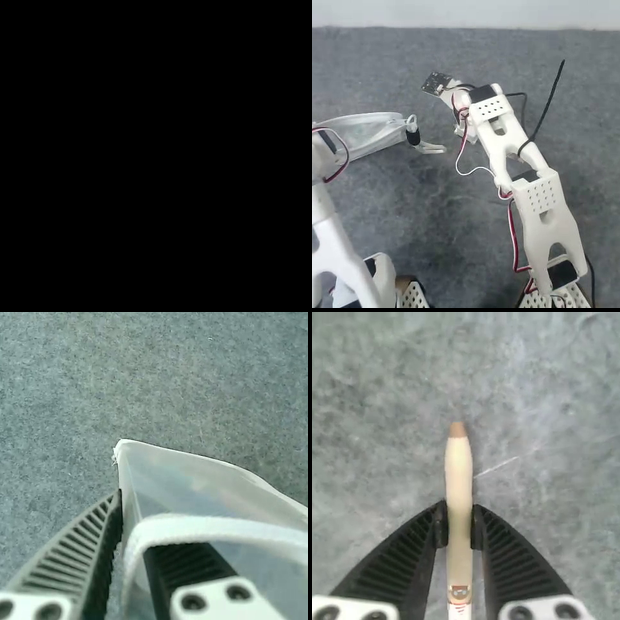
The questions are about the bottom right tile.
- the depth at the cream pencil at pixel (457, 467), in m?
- Approximately 0.126m.
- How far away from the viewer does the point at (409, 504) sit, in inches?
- Approximately 5.6in.
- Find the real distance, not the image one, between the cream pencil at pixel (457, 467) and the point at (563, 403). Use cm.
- Approximately 5.5cm.
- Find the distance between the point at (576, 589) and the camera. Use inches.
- Approximately 6.1in.
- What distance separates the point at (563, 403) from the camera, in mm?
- Approximately 128mm.
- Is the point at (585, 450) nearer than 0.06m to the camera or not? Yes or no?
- No.
